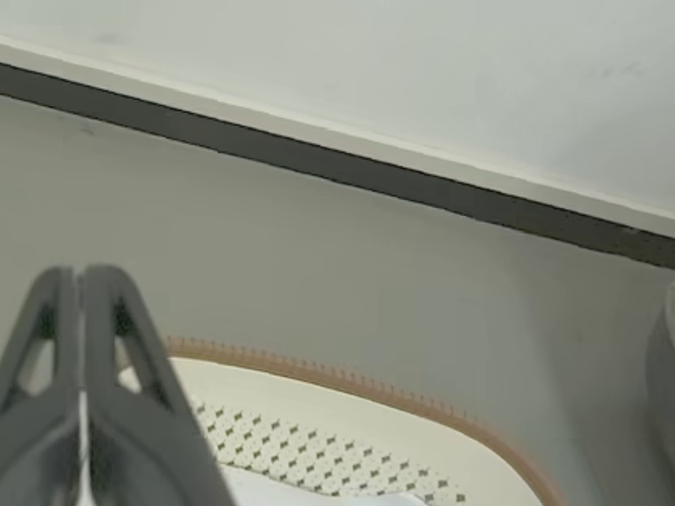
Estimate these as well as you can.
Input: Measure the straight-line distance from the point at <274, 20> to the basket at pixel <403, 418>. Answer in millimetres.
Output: Roughly 440 mm.
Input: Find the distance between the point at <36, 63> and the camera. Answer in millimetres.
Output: Roughly 776 mm.
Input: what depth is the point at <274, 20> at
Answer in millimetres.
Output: Roughly 800 mm.
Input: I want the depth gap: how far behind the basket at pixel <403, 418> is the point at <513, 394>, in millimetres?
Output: Roughly 283 mm.
